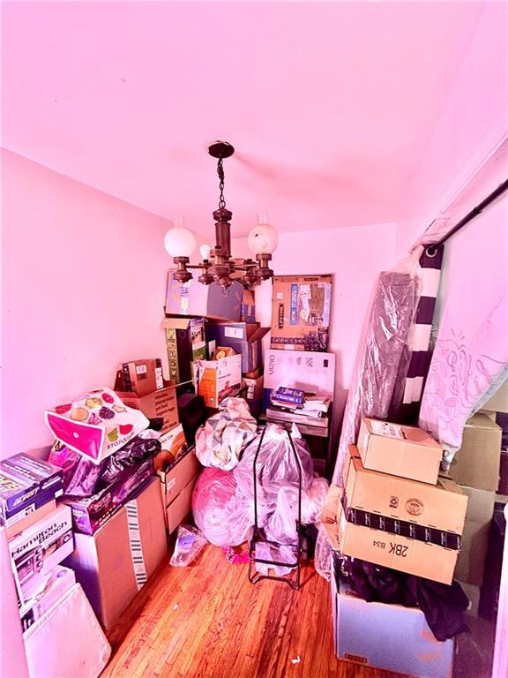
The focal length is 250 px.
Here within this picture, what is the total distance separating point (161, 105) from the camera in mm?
917

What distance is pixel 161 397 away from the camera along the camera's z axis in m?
1.79

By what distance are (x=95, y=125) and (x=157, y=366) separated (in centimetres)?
144

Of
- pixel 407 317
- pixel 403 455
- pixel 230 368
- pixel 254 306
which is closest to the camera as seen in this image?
pixel 403 455

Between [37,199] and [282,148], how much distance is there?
1.26m

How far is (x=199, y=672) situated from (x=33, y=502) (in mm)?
1052

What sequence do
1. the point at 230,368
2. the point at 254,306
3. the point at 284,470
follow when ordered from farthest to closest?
1. the point at 254,306
2. the point at 230,368
3. the point at 284,470

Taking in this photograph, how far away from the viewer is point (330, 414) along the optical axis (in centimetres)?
218

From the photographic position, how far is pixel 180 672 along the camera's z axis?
1110 mm

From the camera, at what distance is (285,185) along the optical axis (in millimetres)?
1550

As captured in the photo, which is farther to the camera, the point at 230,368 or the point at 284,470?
the point at 230,368

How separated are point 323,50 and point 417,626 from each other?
6.97 ft

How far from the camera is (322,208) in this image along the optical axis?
1.90m

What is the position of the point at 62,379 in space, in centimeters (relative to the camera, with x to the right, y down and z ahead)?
(-110, 23, 143)

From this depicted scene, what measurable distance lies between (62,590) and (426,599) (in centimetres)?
156

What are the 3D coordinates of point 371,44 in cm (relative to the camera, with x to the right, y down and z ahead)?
(33, -82, 70)

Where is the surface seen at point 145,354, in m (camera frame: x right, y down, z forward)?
(-0.88, 0.12, 2.01)

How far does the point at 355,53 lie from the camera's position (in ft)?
2.37

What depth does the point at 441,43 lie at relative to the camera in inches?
27.1

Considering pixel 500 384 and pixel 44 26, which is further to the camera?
pixel 500 384

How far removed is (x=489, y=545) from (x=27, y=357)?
2335 mm

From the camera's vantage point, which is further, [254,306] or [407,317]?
[254,306]

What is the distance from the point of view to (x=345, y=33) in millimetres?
666
